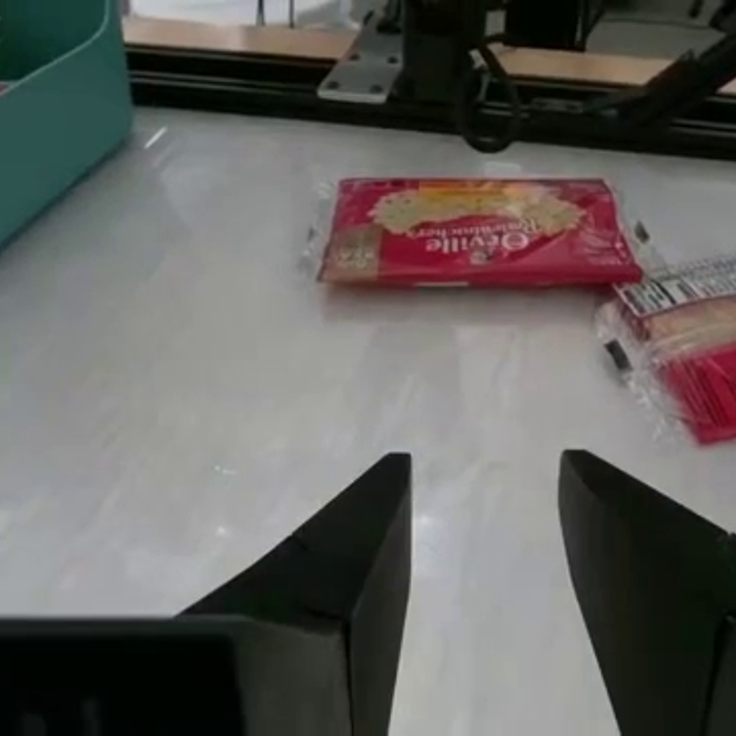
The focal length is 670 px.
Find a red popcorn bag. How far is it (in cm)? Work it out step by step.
Location: (422, 232)
Edge pixels: (328, 232), (624, 232)
Span in the image = 624 - 328 = 296 px
Physical span ~ 15.8 cm
Distance from the camera = focal length * physical span / span in the image = 670 * 15.8 / 296 = 35.8 cm
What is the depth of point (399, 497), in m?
0.088
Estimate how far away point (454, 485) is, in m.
0.258
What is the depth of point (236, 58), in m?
0.501
